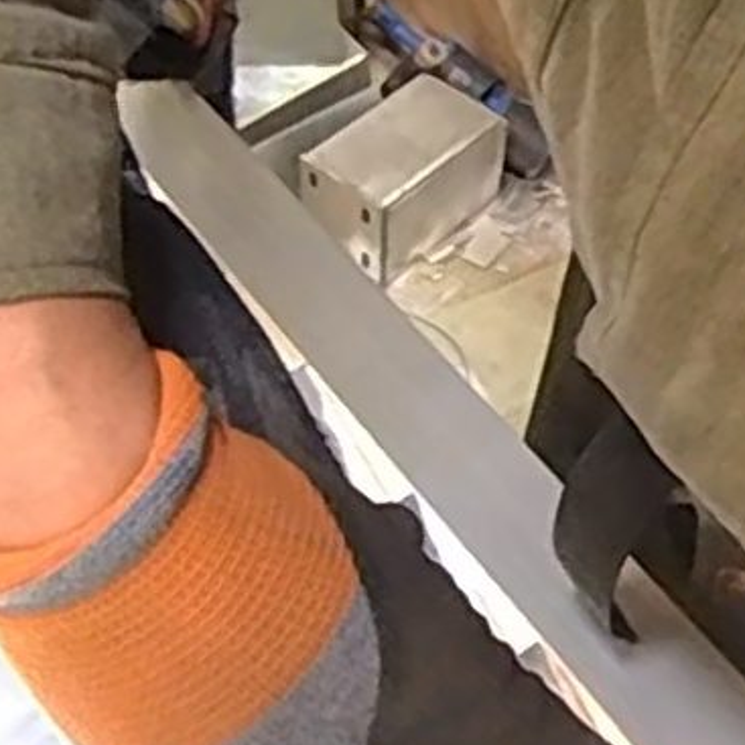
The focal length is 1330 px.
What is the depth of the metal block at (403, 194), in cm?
172.4
